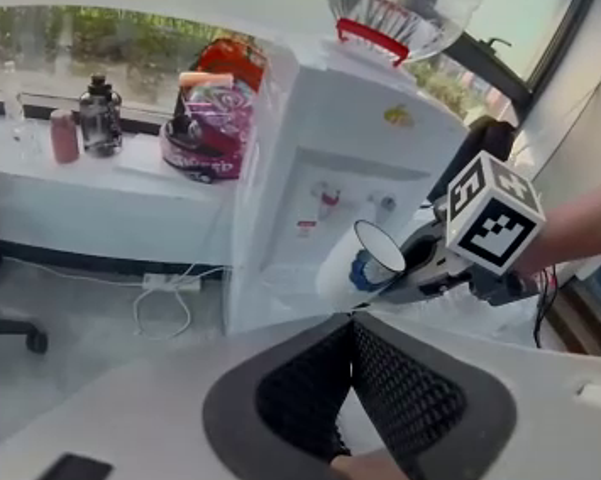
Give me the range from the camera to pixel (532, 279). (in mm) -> 216mm
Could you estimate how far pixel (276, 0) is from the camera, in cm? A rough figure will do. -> 58cm
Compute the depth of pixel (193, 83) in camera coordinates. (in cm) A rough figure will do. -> 59cm
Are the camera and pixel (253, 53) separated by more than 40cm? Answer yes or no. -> yes
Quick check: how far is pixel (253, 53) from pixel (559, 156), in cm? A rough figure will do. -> 141cm
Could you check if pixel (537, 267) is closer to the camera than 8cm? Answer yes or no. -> no
